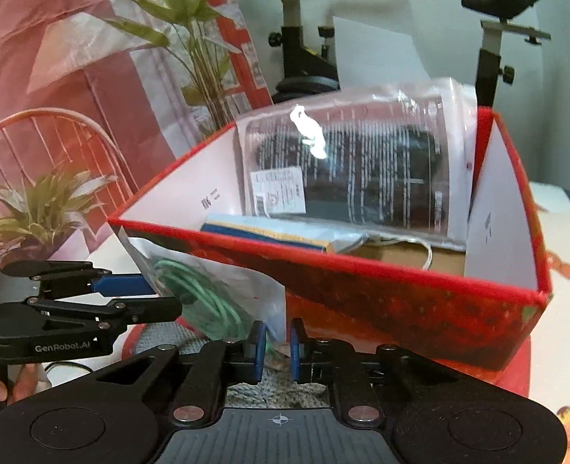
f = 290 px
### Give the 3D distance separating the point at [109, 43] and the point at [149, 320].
21.9 in

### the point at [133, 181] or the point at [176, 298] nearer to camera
the point at [176, 298]

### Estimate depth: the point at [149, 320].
7.4 in

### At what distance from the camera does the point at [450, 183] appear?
9.3 in

